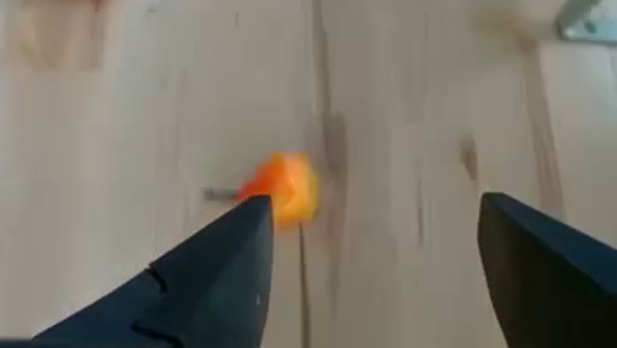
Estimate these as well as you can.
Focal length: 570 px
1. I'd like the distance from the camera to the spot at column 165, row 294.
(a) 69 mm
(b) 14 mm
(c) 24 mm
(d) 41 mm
a
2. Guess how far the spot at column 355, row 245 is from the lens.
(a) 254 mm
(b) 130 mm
a
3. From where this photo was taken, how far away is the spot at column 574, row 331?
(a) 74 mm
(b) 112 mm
a
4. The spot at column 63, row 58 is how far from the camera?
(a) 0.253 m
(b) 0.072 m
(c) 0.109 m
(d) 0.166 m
a
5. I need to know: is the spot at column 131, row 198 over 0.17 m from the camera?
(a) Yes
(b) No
a
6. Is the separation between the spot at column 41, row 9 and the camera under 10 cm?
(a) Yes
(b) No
b
